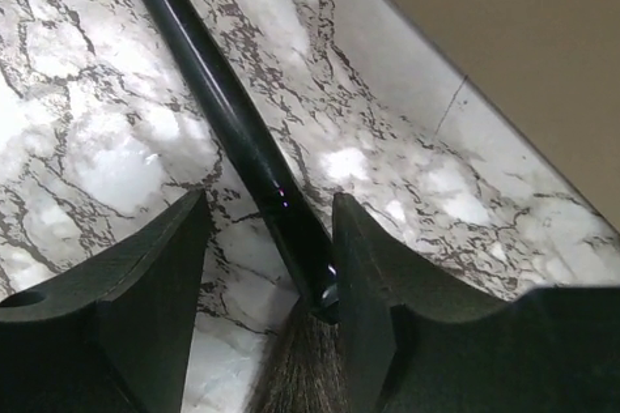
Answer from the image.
[INFO] the brush separation from fingertips: 6.1 cm.
